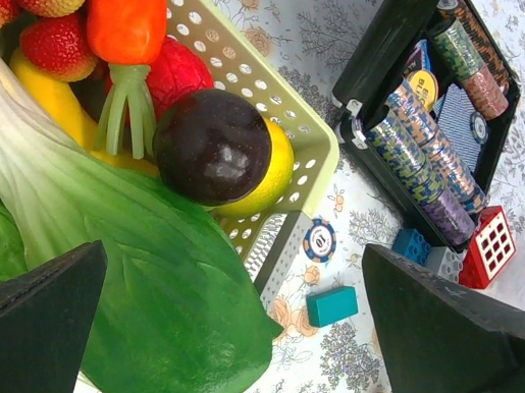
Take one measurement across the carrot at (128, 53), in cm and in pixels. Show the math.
True span ≈ 3.2 cm
Endpoints: (95, 53), (158, 53)
Span in the image = 158 - 95 = 63 px
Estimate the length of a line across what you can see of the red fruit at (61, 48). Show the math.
True span ≈ 3.2 cm
Endpoints: (31, 61), (86, 39)
Span in the image = sqrt((86 - 31)^2 + (61 - 39)^2) = 59 px
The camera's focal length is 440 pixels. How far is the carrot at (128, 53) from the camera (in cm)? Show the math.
Depth = focal length * true span / span in the image = 440 * 3.2 / 63 = 22.3 cm
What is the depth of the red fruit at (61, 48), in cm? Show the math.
Depth = focal length * true span / span in the image = 440 * 3.2 / 59 = 23.9 cm
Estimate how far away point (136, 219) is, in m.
0.205
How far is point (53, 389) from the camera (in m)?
0.108
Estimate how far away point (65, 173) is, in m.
0.205
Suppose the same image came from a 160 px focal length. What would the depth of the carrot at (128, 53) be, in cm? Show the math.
Depth = focal length * true span / span in the image = 160 * 3.2 / 63 = 8.1 cm
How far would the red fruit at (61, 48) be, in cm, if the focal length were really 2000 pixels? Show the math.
Depth = focal length * true span / span in the image = 2000 * 3.2 / 59 = 108.5 cm
